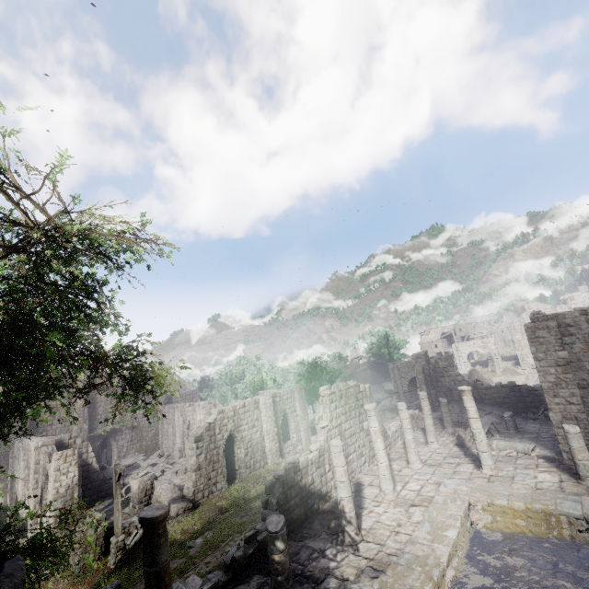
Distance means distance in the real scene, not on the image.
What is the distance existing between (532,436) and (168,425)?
3753cm

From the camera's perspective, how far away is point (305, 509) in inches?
500

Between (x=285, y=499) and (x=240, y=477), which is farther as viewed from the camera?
(x=240, y=477)

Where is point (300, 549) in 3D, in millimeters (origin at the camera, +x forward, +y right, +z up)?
(10758, 219, -9329)

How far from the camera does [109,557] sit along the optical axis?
608 inches

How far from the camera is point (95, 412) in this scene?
112 feet

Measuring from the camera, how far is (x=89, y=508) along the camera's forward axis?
23.8m

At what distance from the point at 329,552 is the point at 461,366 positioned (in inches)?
2403

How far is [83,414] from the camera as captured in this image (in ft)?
108

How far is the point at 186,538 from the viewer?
16.6 m

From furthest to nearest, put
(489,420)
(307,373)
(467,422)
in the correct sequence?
(307,373), (467,422), (489,420)

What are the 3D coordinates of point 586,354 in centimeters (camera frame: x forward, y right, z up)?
(1392, 1381, -285)

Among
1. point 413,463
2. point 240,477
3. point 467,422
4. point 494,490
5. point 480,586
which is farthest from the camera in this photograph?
point 240,477

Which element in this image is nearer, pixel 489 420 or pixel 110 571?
pixel 110 571

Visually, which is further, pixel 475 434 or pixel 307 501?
pixel 475 434

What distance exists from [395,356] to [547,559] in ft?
233

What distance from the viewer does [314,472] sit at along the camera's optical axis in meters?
13.7

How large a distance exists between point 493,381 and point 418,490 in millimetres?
50002

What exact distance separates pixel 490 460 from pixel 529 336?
642 cm

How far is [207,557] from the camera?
14492mm

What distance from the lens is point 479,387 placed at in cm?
2486

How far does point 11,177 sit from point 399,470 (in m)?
18.8

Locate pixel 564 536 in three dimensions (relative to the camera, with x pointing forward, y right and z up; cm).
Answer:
(952, 873, -781)
